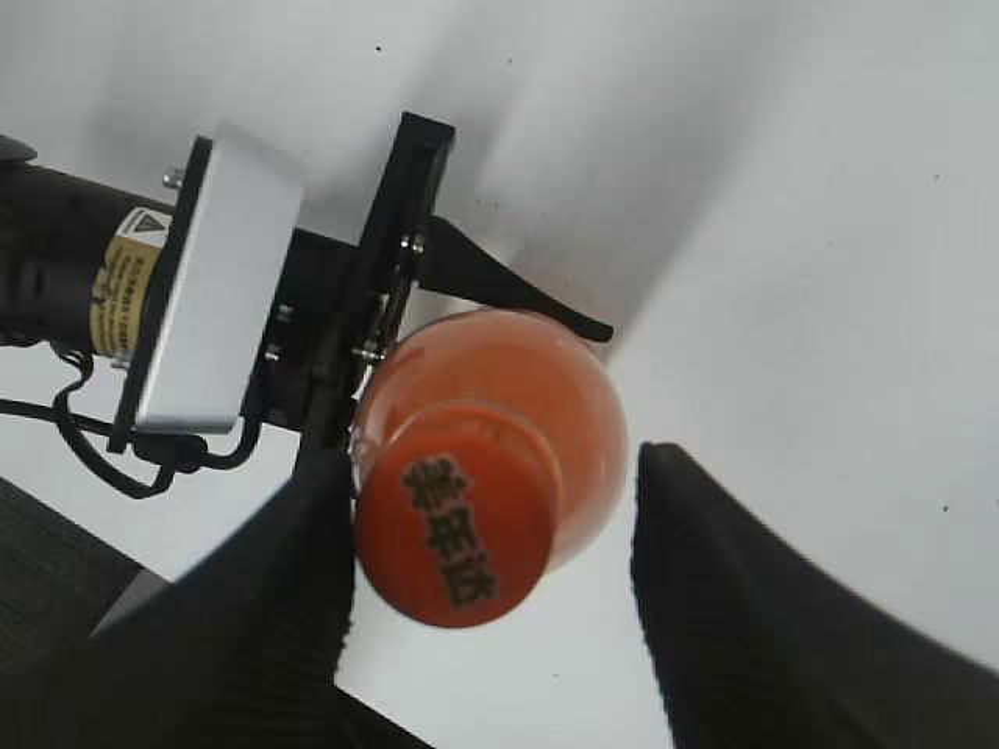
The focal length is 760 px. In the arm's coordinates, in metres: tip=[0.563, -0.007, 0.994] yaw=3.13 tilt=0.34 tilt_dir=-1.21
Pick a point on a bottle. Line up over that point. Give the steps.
Bottle: pixel (490, 440)
Going straight down, the gripper lands at: (495, 505)
Offset right in the picture ≈ 0.001 m
Offset up in the picture ≈ 0.013 m
Picture right, in the arm's axes = (cos(yaw), sin(yaw)) = (cos(3.13), sin(3.13)) = (-1.000, 0.012)
Picture up, in the arm's axes = (-sin(yaw), cos(yaw)) = (-0.012, -1.000)
Move = offset right × picture right + offset up × picture up = 0.001 × (-1.000, 0.012) + 0.013 × (-0.012, -1.000) = (-0.001, -0.013) m
New position = tip + move = (0.563, -0.007) + (-0.001, -0.013) = (0.562, -0.020) m
Length of the move = √((-0.001)² + (-0.013)²) = 0.013 m
Lined up to begin with (within 0.02 m)? 0.013 < 0.02, so yes
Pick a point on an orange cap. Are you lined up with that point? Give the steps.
Orange cap: pixel (456, 507)
Going straight down, the gripper lands at: (495, 505)
Offset right in the picture ≈ -0.004 m
Offset up in the picture ≈ 0.004 m
Picture right, in the arm's axes = (cos(yaw), sin(yaw)) = (cos(3.13), sin(3.13)) = (-1.000, 0.012)
Picture up, in the arm's axes = (-sin(yaw), cos(yaw)) = (-0.012, -1.000)
Move = offset right × picture right + offset up × picture up = -0.004 × (-1.000, 0.012) + 0.004 × (-0.012, -1.000) = (0.004, -0.004) m
New position = tip + move = (0.563, -0.007) + (0.004, -0.004) = (0.567, -0.011) m
Length of the move = √(0.004² + (-0.004)²) = 0.006 m
Lined up (within 0.02 m)? 0.006 < 0.02, so yes
